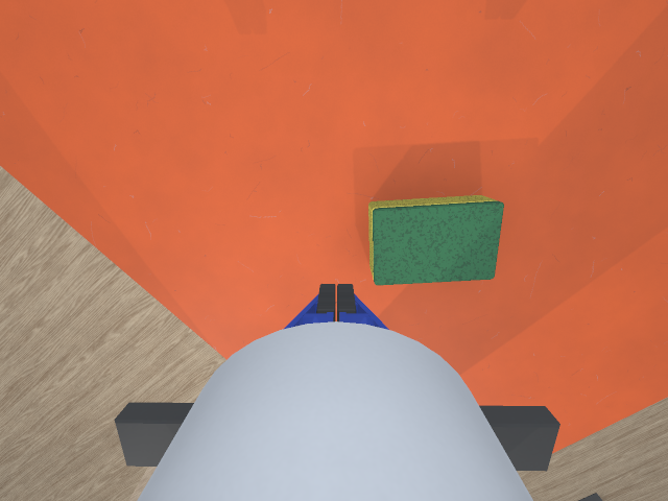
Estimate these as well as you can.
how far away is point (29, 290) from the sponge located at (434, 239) It comes to 160.5 centimetres.
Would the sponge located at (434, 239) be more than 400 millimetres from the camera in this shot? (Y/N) N
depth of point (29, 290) The depth is 117.4 centimetres.
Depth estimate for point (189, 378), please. It's 132.1 centimetres away.
